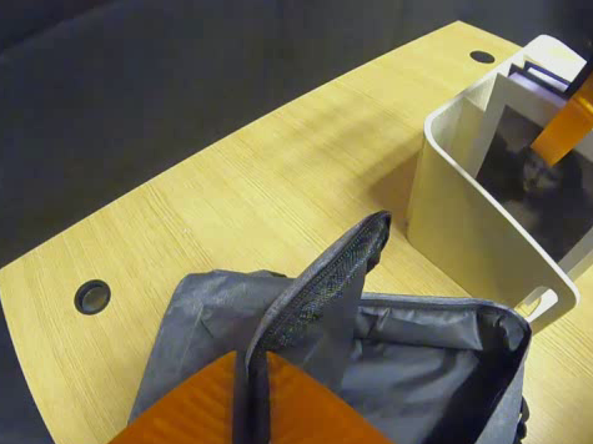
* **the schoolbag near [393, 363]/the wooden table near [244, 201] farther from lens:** the wooden table
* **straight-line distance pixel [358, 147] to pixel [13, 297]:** 59.5 cm
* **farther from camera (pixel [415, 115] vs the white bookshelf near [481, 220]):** pixel [415, 115]
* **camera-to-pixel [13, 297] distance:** 47.3 cm
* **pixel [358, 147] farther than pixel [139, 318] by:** 15.9 cm
